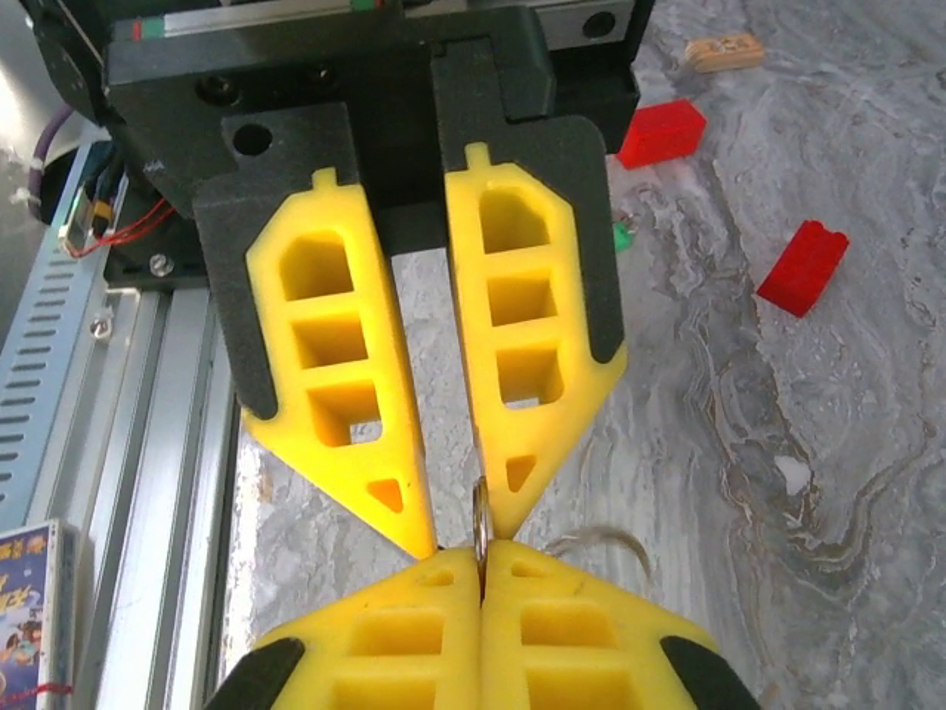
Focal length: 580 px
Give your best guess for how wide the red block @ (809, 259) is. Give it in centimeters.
3.1

